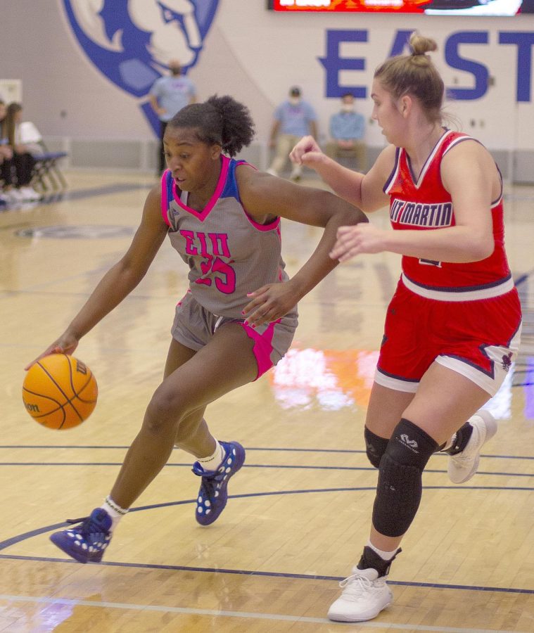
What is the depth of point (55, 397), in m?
3.645
